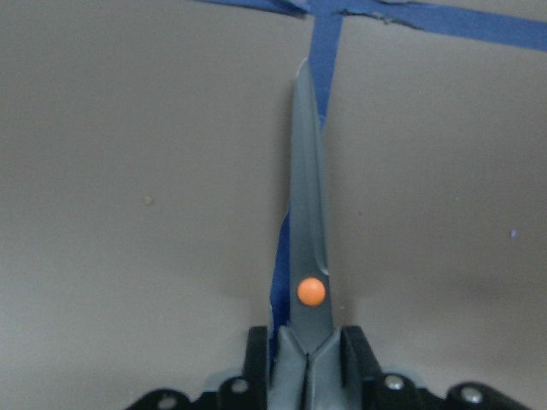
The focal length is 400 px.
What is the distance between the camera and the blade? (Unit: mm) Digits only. 145
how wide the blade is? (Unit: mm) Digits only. 12
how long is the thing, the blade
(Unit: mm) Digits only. 105
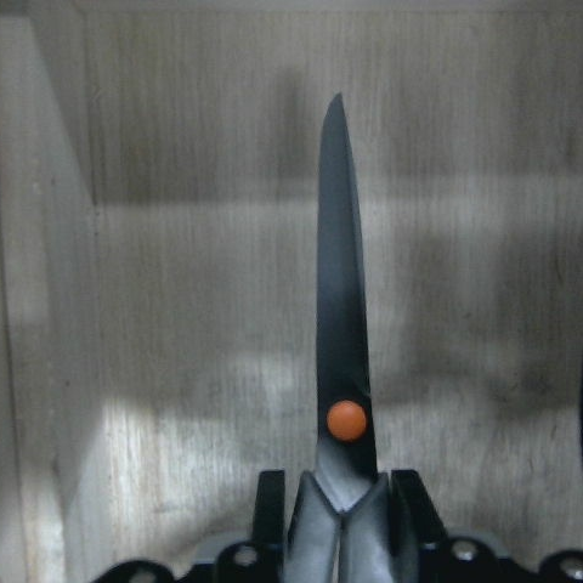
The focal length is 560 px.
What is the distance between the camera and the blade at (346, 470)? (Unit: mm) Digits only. 140
